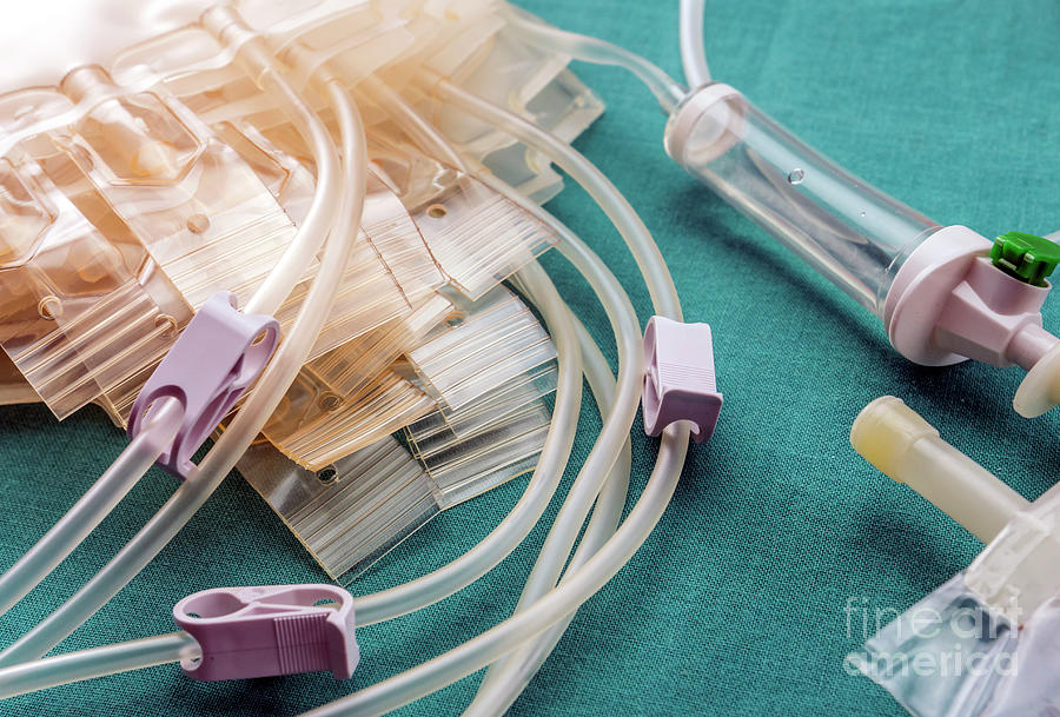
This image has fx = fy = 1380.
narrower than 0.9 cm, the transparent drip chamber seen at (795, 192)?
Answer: no
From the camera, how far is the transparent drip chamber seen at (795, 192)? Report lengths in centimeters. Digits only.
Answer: 29.4
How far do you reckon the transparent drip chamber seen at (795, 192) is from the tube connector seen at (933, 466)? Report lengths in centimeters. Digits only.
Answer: 7.8
